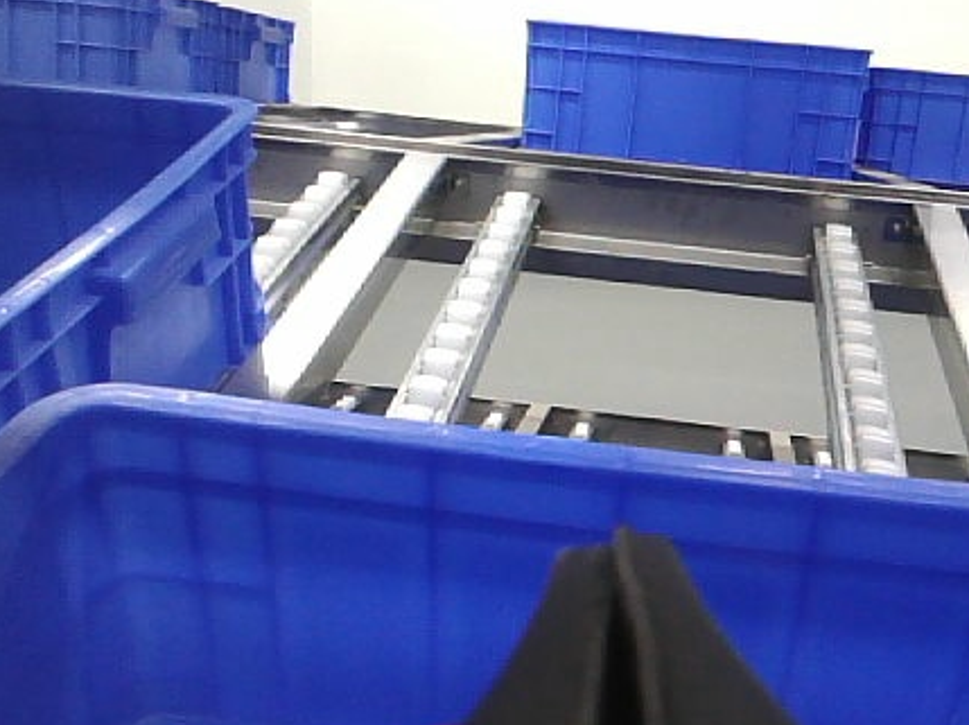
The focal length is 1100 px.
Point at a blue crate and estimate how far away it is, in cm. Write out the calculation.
Location: (608, 93)
Endpoints: (526, 86), (859, 115)
Apparent size = √((859 - 526)² + (115 - 86)²) = 334 px
Actual size ≈ 37.7 cm
Depth = focal length · actual size / apparent size = 1100 · 37.7 / 334 = 124.2 cm
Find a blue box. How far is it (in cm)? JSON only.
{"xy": [940, 127], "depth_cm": 149.3}
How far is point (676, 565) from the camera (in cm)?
10.7
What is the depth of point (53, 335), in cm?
48.0
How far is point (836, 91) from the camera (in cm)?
123.6
